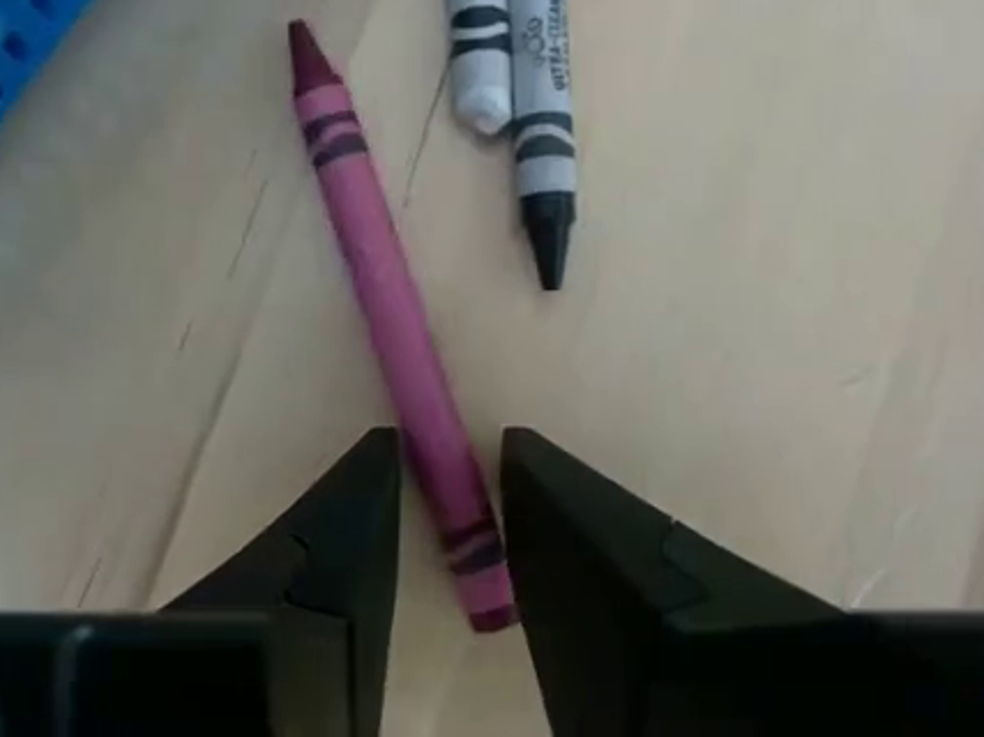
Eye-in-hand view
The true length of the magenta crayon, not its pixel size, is 9.2 centimetres.
